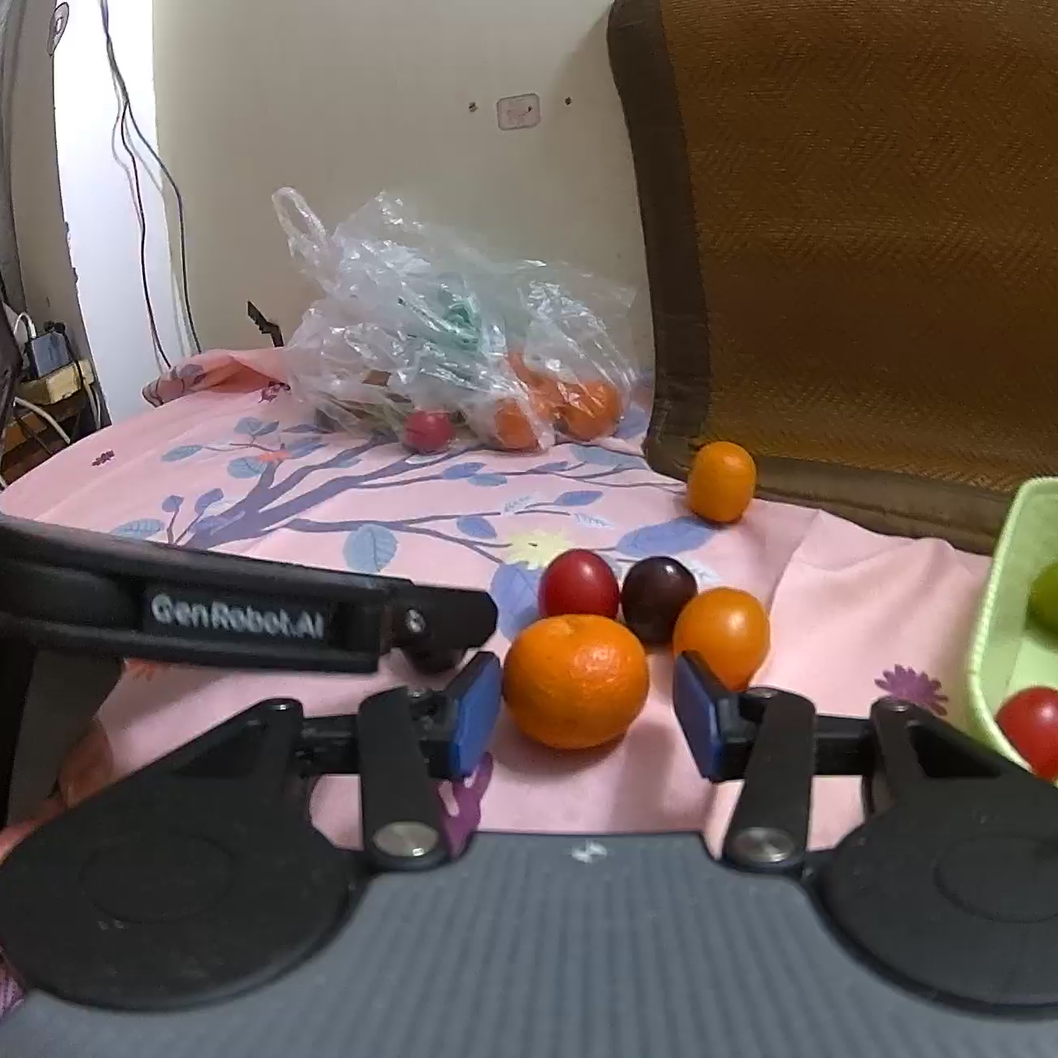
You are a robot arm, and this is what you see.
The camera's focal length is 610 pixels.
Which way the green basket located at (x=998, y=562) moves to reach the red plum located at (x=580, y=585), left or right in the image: left.
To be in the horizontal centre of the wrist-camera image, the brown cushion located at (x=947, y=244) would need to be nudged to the left.
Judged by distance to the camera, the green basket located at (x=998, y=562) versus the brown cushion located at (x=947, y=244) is closer.
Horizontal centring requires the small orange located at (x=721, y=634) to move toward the left.
